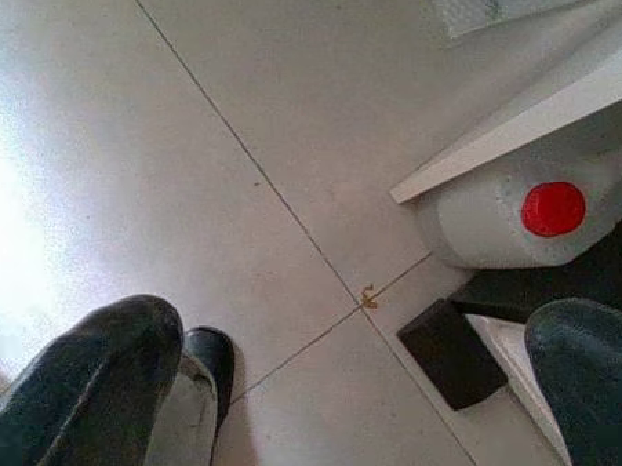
Report the depth value at pixel [109, 47].
[A] 125.6 cm
[B] 64.8 cm
Answer:
[B]
Which one's further back, pixel [192, 160] or pixel [562, 101]?
[A] pixel [192, 160]
[B] pixel [562, 101]
Answer:
[A]
Which is nearer in depth, pixel [425, 65] or pixel [607, 328]?
[A] pixel [607, 328]
[B] pixel [425, 65]
Answer:
[A]
What's the distance from my viewpoint to pixel [338, 414]?
[A] 66.8 cm
[B] 250.6 cm
[C] 103.8 cm
[D] 161.2 cm
Answer:
[A]
Looking at this photo, what's the depth of pixel [22, 178]?
[A] 129.5 cm
[B] 63.1 cm
Answer:
[B]
